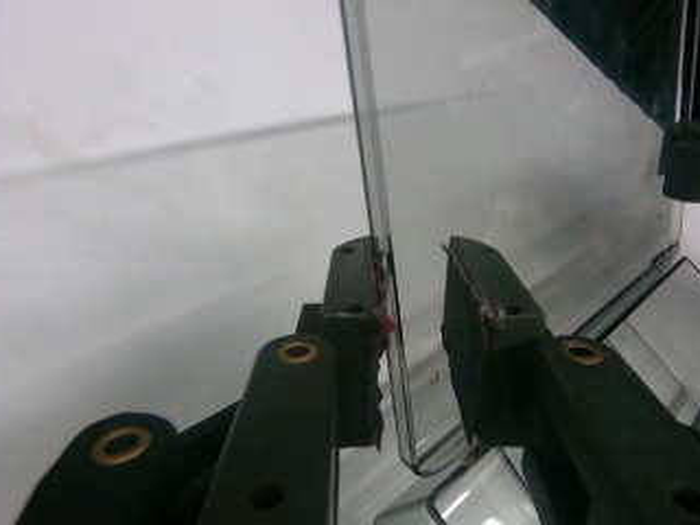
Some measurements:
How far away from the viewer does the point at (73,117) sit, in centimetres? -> roughly 18.3 cm
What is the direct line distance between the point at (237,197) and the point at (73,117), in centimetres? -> roughly 6.8 cm
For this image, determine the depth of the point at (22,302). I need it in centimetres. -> roughly 14.2 cm
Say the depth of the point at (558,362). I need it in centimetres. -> roughly 6.8 cm
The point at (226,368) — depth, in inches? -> roughly 6.0 in
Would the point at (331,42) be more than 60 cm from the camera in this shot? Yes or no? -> no
